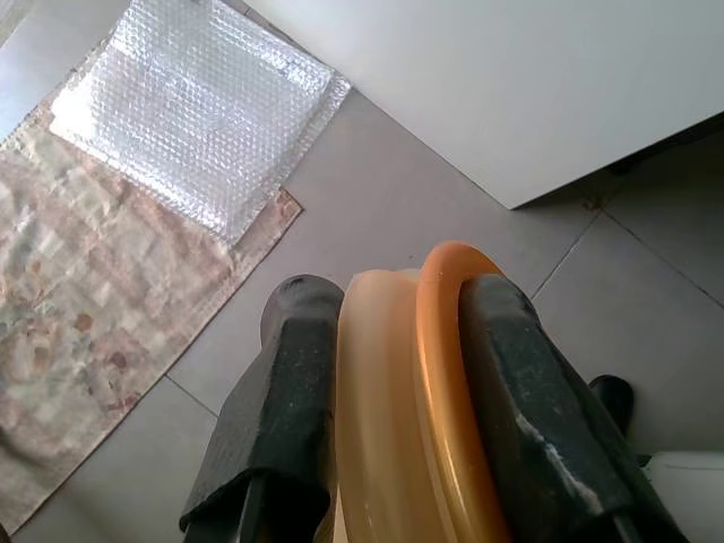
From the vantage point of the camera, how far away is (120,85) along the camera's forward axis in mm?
632

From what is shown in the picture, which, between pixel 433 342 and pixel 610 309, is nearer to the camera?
pixel 433 342

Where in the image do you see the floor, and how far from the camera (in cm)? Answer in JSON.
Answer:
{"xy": [454, 215], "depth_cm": 65.2}

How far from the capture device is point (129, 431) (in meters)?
0.642

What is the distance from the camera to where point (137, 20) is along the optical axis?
63.4 cm

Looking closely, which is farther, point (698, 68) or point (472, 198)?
point (472, 198)

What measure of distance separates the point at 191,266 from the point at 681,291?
705 millimetres

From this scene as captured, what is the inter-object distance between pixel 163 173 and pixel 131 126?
0.261ft

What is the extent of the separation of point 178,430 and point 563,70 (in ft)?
2.086

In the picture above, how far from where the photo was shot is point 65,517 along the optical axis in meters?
0.639

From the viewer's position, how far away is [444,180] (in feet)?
2.134

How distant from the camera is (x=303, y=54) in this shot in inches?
24.96

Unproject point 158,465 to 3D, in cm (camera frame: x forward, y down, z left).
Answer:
(64.3, 27.7, 29.4)

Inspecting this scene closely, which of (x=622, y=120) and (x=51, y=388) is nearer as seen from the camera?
(x=622, y=120)

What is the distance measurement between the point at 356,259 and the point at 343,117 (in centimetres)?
20.1

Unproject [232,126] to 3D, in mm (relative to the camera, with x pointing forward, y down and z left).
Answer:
(632, -199, 185)

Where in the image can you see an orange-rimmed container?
(417, 417)

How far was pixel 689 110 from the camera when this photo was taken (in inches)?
11.22

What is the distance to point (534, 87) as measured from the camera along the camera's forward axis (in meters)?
0.371
